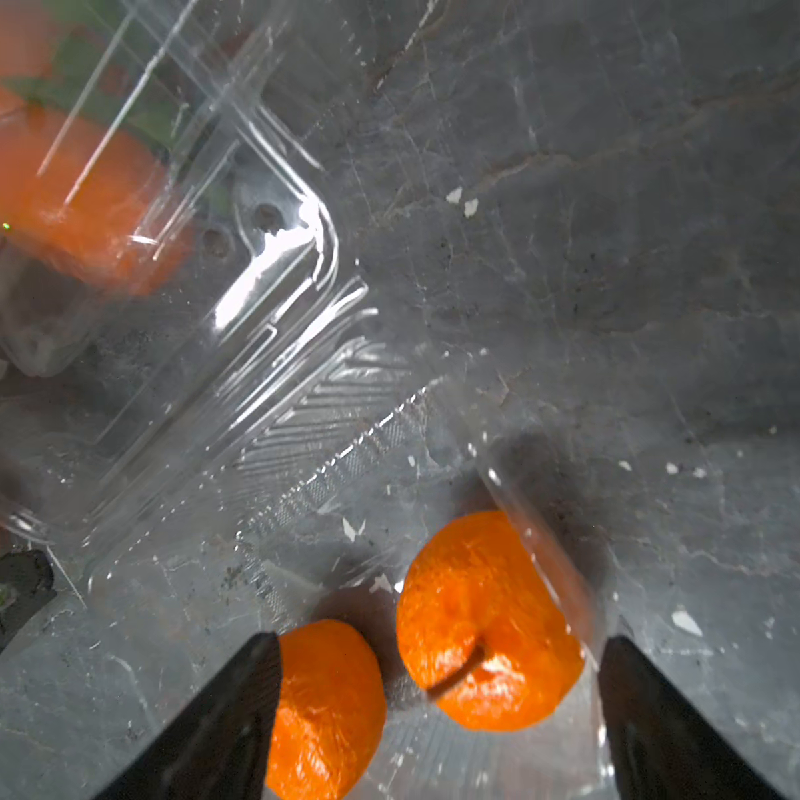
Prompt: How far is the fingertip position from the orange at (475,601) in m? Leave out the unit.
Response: 0.034

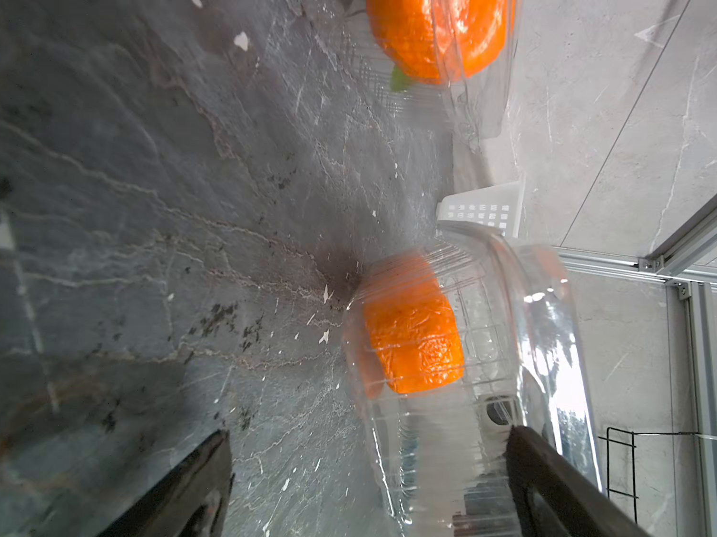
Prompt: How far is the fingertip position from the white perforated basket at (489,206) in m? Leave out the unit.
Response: 0.365

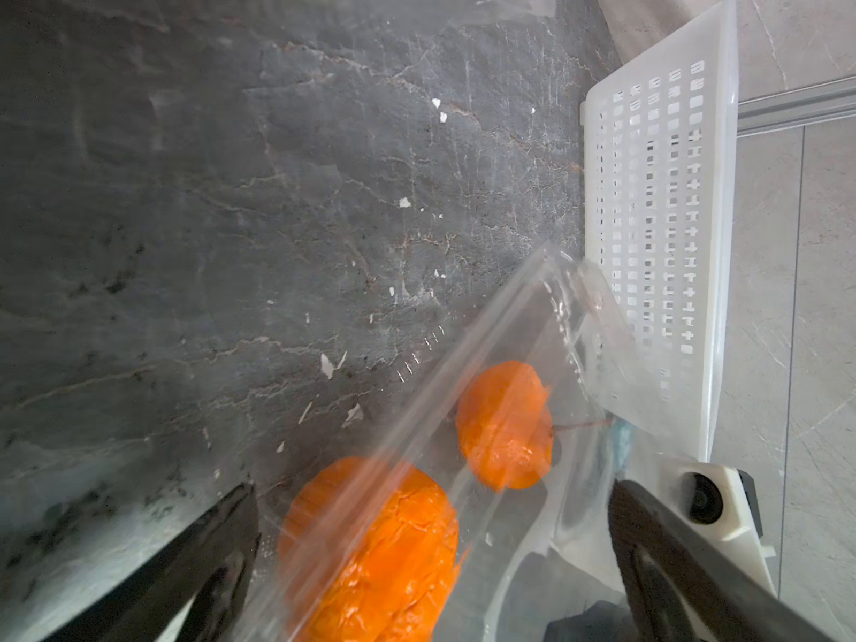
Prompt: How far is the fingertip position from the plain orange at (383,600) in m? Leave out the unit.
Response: 0.032

